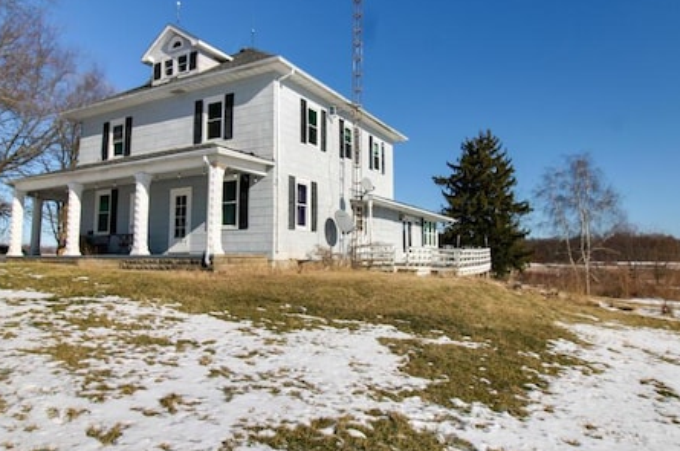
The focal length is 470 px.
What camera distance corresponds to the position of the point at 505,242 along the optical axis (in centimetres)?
3344

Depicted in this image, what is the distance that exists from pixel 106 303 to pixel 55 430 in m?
5.24

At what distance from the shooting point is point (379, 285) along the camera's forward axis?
12.5 m

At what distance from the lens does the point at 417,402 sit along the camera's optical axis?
5.12 meters

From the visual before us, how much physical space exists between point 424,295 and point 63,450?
9.52 metres

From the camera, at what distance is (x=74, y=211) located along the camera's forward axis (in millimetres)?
16520

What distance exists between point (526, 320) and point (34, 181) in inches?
702

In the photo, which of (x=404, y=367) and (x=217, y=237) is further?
(x=217, y=237)

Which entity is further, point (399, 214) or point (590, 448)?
point (399, 214)

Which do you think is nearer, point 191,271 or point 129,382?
point 129,382

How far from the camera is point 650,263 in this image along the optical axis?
133 feet

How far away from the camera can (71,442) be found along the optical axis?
3.49 meters

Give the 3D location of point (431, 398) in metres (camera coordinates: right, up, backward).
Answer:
(1.02, -1.93, -5.31)

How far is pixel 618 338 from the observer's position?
1096 cm

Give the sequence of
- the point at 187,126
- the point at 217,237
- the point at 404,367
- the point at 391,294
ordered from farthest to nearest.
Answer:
the point at 187,126
the point at 217,237
the point at 391,294
the point at 404,367

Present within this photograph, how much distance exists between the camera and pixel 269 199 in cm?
1497

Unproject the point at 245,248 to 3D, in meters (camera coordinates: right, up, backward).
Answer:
(-3.13, -0.74, -15.22)

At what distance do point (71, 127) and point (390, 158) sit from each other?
1854 cm

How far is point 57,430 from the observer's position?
368cm

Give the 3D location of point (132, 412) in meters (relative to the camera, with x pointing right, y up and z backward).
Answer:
(-1.85, -1.66, -4.12)

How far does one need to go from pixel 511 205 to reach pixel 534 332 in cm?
2656

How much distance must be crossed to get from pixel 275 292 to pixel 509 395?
631cm

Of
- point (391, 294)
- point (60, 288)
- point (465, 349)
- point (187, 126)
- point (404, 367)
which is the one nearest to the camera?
point (404, 367)
